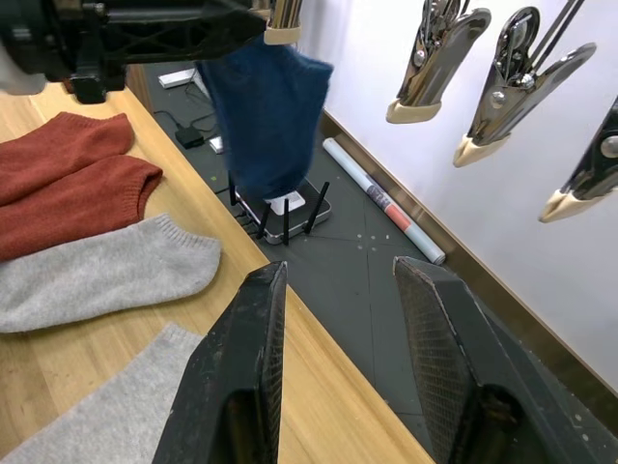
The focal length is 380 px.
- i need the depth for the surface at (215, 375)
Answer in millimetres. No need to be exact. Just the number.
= 62
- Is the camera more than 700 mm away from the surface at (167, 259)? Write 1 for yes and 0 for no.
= 0
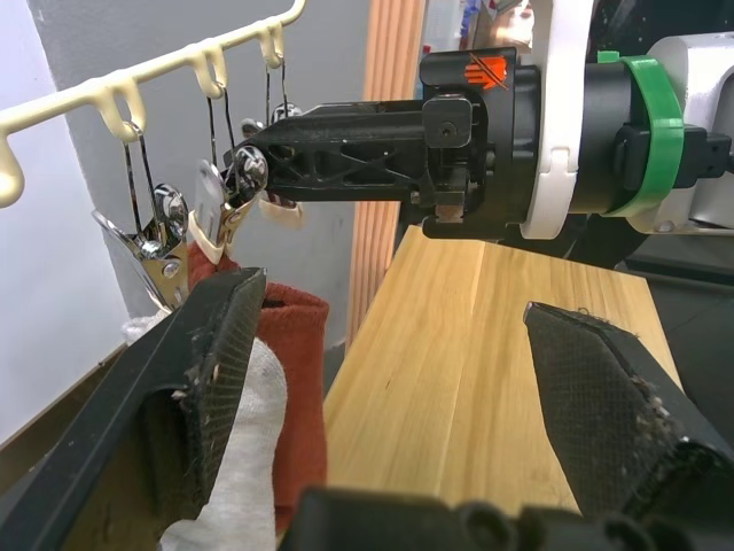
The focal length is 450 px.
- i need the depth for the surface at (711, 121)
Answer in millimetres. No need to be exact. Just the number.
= 125
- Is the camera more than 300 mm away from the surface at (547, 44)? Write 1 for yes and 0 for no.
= 0
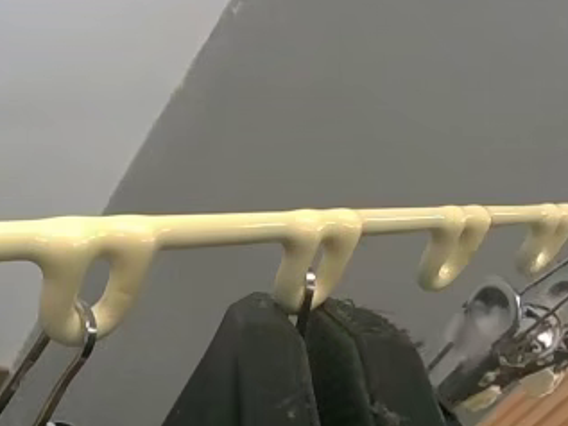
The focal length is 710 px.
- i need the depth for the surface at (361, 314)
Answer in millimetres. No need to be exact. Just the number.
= 93
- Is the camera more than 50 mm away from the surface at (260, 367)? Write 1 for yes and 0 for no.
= 1
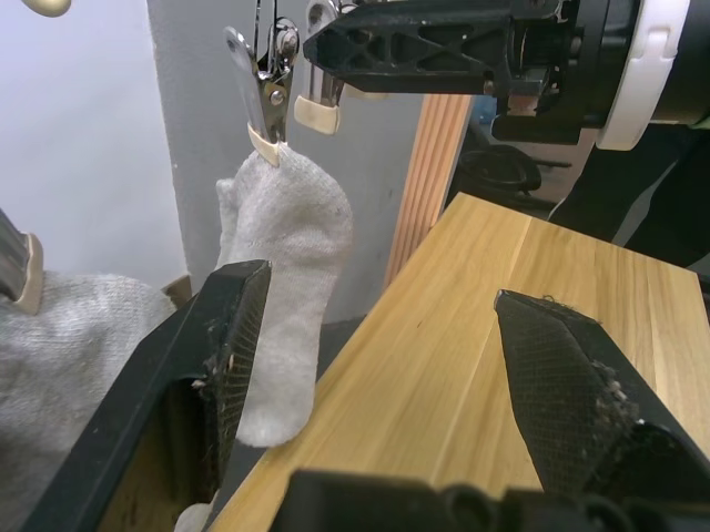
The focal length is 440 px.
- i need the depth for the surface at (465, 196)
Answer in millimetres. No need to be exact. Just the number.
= 626
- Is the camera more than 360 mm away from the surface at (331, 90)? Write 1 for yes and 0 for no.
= 0
